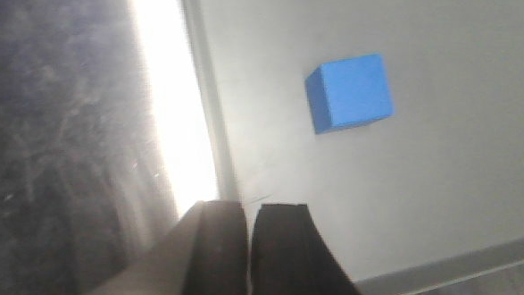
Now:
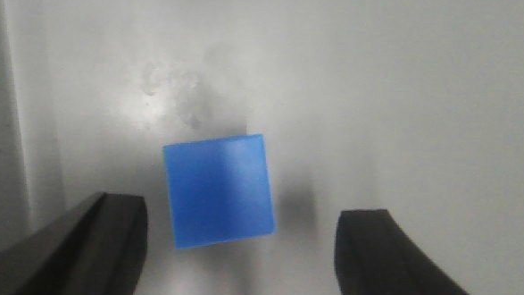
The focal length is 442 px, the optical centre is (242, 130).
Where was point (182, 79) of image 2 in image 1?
[320, 35]
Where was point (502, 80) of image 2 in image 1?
out of view
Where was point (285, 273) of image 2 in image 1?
[403, 165]
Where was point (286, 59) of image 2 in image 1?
[388, 19]
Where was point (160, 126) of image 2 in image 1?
[308, 67]
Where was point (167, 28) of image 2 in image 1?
[307, 3]
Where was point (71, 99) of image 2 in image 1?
[252, 52]
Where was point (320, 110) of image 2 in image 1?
[415, 52]
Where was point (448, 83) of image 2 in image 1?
[504, 30]
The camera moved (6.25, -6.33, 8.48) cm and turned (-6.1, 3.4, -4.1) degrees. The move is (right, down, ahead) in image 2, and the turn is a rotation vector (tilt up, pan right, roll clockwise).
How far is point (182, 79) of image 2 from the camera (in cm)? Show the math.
Same point in image 1: (320, 35)
Lens distortion: small
Corrected for the turn = (320, 35) rotated by (6.1, -3.4, 4.1) degrees = (303, -9)
Shift in x = 303 − 182 = 121 px
Pixels from centre = 303 − 242 = 61 px
Depth = (focal length × move right − pixels from centre × move ahead) ÷ shift = (442 × 6.25 − 61 × 8.48) ÷ 121 = (2762.5 − 517.28) ÷ 121 = 2245.22 ÷ 121 = 18.6 cm
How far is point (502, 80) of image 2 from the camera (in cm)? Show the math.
Same point in image 1: out of view, so can't triangulate
Depth ≈ 22.0 cm
